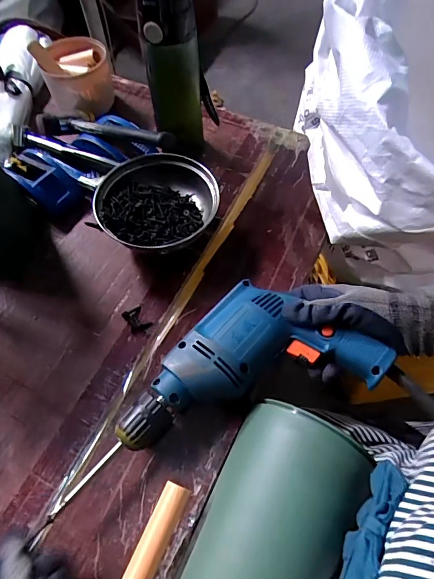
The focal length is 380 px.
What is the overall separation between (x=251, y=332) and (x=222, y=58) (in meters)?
2.20

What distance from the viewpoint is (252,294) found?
406mm

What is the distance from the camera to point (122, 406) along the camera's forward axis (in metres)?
0.41

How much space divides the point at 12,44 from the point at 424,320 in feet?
2.75

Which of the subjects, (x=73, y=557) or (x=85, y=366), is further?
(x=85, y=366)

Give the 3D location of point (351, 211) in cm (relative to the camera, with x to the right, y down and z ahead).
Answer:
(16.7, -9.6, 46.8)

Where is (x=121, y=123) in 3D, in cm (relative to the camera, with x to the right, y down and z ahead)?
(-14.7, -25.6, 58.0)

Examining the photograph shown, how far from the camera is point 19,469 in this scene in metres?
0.38

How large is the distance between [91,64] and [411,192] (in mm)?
538

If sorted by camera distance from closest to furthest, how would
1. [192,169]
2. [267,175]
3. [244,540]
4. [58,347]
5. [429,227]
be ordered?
[244,540] < [429,227] < [58,347] < [192,169] < [267,175]

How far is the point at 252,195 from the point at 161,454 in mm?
370

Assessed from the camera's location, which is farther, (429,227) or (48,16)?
(48,16)

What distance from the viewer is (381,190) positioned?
389 mm

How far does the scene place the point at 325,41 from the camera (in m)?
0.46

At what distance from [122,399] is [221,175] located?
356mm

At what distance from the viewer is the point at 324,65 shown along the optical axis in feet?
1.59

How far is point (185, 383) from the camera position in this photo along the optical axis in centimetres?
36.3

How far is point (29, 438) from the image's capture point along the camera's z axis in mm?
392

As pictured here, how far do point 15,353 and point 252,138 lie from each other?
468mm

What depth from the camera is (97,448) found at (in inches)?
15.18

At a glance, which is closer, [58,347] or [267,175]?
[58,347]

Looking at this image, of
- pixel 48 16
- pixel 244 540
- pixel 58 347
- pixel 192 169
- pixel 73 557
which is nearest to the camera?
pixel 244 540

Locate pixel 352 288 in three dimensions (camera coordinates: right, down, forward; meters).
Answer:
(0.142, -0.001, 0.397)
